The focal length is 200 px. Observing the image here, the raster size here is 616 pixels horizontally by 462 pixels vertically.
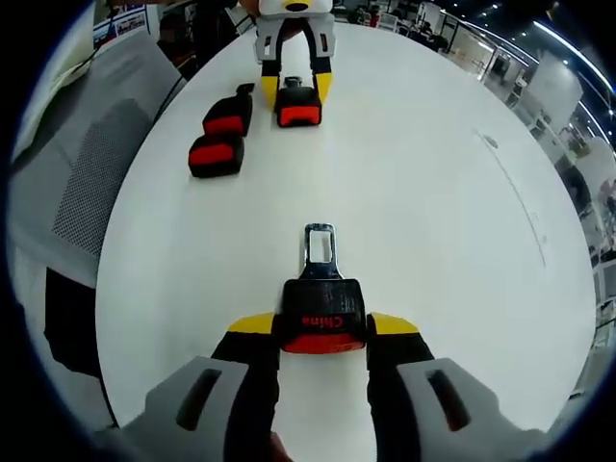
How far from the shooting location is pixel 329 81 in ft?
0.671

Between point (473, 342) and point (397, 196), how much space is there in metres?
0.159

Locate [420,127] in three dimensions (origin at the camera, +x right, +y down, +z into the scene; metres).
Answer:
(0.163, -0.160, 0.256)

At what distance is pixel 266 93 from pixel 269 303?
0.764 feet

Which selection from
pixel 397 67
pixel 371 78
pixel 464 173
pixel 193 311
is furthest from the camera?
pixel 397 67

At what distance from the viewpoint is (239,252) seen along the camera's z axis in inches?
5.85

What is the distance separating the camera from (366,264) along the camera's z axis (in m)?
0.151

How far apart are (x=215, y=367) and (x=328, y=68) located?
290 millimetres

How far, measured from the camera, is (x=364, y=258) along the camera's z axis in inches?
6.04

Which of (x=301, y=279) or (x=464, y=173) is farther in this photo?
(x=464, y=173)

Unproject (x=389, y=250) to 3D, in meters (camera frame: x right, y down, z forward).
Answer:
(0.061, 0.015, 0.158)

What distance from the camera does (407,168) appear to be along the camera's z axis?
0.205 m

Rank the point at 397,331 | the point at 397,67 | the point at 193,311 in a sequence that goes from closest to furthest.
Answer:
1. the point at 397,331
2. the point at 193,311
3. the point at 397,67

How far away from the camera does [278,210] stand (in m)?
0.168

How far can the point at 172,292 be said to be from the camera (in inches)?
5.07

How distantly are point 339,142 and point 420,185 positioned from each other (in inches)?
3.96

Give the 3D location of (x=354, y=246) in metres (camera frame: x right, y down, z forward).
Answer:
(0.032, 0.012, 0.157)

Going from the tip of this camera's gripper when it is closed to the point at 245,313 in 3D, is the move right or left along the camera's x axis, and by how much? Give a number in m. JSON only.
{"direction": "left", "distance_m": 0.051}

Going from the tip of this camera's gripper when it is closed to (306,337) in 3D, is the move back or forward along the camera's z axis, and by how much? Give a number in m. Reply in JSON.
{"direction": "back", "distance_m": 0.022}

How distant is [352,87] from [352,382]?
413mm

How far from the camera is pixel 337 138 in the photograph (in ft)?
0.717

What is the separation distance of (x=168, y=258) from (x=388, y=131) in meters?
0.287

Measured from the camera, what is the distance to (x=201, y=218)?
16.0 centimetres

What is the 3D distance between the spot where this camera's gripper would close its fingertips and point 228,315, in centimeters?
6.4

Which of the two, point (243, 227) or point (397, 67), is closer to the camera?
point (243, 227)

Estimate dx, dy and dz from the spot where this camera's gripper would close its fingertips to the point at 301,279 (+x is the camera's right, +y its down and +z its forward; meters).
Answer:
(-0.012, -0.031, 0.006)

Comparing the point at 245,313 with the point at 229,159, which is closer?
the point at 245,313
